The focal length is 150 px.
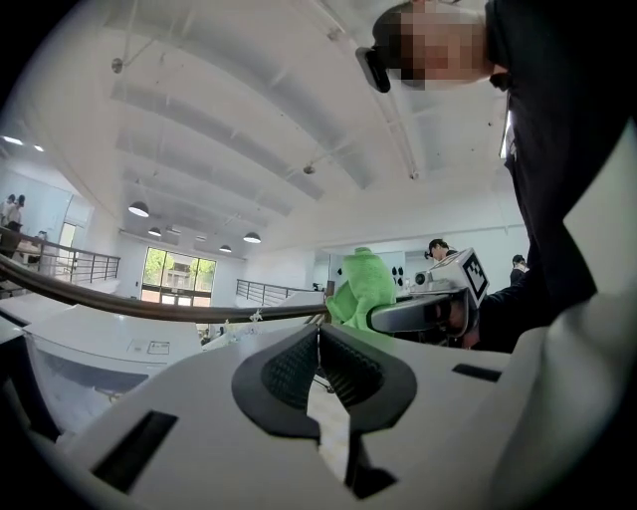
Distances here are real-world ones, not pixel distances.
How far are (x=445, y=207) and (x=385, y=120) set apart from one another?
1.847m

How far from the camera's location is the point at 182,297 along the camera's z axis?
4582mm

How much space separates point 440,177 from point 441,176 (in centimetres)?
3.0

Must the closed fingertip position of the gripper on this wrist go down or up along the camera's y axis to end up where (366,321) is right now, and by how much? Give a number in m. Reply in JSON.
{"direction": "down", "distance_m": 0.021}

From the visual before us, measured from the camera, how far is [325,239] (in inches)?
149.58

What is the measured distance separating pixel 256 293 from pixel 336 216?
385.7 cm

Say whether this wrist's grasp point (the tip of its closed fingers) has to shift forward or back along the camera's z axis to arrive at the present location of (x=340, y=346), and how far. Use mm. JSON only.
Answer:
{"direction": "back", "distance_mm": 29}

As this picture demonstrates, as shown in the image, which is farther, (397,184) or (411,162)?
(397,184)

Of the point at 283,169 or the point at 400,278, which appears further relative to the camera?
the point at 400,278

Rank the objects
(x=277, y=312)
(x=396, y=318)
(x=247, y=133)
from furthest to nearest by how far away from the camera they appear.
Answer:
(x=247, y=133) → (x=277, y=312) → (x=396, y=318)

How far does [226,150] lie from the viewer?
248.9 cm

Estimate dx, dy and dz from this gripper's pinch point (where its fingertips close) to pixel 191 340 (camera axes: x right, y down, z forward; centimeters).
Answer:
(-33.6, 17.7, 19.1)

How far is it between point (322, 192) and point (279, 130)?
1926 millimetres

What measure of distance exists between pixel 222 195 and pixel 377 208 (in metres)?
4.024

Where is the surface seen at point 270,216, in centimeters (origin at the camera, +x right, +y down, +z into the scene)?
(-149.5, -120.1, 479.0)

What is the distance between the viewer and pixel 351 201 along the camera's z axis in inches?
136.50

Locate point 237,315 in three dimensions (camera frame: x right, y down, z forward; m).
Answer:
(-0.400, 0.318, 0.692)

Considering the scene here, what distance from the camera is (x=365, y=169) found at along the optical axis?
9.361 ft

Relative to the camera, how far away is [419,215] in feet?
8.227

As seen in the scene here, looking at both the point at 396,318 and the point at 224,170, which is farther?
the point at 224,170

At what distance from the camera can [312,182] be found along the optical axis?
3.472 meters

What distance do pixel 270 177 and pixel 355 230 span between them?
92.82 inches

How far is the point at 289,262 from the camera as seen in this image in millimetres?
4747

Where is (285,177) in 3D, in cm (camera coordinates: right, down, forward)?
(-68.9, -170.1, 317.4)

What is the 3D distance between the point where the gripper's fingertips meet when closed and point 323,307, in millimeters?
1185

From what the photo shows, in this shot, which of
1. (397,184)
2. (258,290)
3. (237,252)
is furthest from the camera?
(237,252)

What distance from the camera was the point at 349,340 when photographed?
8.1 cm
